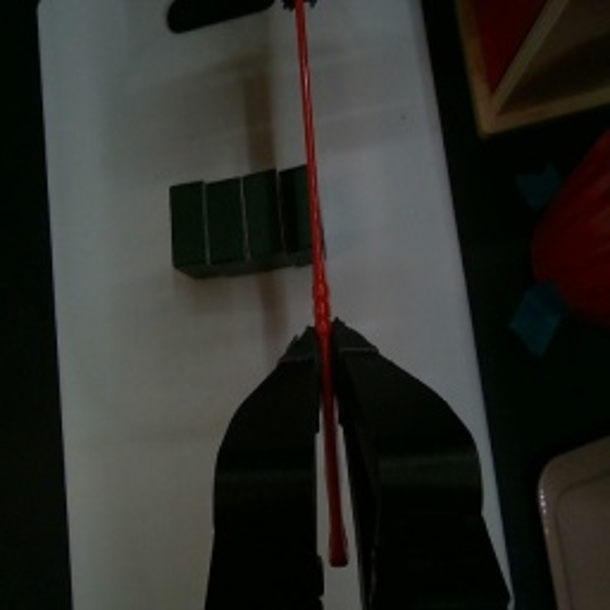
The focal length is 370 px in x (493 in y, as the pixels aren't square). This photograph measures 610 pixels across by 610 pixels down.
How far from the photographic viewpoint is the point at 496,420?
0.231 metres

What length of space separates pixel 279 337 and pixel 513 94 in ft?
0.572

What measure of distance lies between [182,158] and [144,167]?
0.029 metres

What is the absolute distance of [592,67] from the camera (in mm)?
197

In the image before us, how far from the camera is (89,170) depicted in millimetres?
276

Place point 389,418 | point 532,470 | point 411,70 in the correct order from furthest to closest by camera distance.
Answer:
point 411,70 > point 532,470 > point 389,418

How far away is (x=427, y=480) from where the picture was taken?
71 millimetres

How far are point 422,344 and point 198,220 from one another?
0.153 metres

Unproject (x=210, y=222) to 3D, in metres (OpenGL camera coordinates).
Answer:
(-0.058, 0.038, -0.225)

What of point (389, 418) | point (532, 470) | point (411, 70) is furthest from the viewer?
point (411, 70)

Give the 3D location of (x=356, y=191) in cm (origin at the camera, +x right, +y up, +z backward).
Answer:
(3.3, 5.9, -25.6)

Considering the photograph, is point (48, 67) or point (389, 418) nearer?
point (389, 418)

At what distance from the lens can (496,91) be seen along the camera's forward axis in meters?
0.214

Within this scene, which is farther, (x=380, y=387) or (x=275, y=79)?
(x=275, y=79)

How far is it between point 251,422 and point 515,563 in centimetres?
21.8

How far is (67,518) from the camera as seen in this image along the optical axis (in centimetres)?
25.1

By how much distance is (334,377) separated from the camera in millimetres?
114

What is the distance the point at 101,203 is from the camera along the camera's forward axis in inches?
10.74

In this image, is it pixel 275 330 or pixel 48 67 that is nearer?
pixel 275 330

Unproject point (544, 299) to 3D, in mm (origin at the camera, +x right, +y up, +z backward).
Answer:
(150, 3, -233)

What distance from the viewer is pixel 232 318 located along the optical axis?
10.04 inches

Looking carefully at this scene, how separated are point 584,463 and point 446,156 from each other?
16.5 centimetres

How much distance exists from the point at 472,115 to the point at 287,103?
0.421 ft
